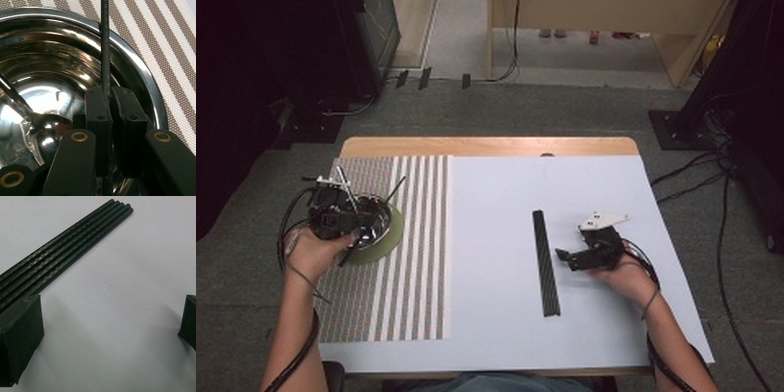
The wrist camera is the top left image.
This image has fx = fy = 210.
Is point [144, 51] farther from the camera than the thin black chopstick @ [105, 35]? Yes.
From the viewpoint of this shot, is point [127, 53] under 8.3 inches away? Yes.
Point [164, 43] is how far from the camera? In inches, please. I'd say 8.0 inches.
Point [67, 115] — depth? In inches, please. 6.0 inches.
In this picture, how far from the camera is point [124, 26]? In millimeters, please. Approximately 196 millimeters.
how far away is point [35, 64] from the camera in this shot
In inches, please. Depth: 5.7 inches.
